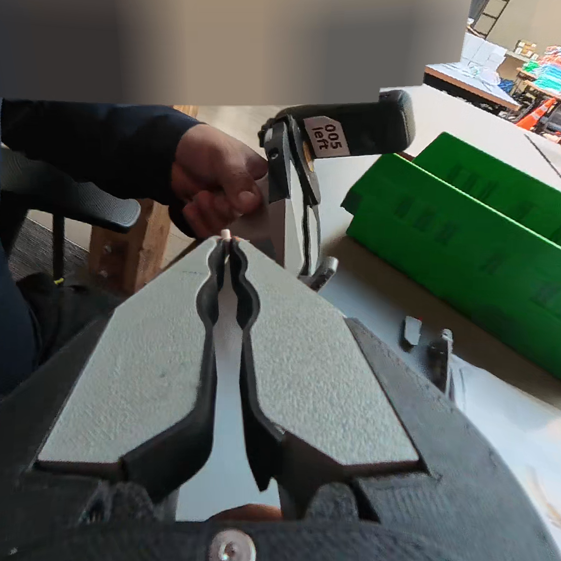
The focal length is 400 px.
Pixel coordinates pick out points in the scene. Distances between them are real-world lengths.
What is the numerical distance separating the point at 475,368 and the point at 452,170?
0.308m

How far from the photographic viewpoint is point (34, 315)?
1.372 ft

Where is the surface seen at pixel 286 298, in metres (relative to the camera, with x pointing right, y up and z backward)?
(0.001, -0.005, -0.104)

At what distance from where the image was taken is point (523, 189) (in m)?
0.530

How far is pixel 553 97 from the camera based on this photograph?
18.009ft

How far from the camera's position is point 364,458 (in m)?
0.068

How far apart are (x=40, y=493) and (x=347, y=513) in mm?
45

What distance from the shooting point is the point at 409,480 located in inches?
2.59

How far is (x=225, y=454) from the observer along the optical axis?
0.215m

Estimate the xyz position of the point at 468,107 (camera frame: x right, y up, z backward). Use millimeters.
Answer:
(715, 675, -1675)

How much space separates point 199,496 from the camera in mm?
193

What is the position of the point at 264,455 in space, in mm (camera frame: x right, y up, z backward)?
(-4, -32, -73)

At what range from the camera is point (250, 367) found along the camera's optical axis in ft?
0.269

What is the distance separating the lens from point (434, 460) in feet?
0.226
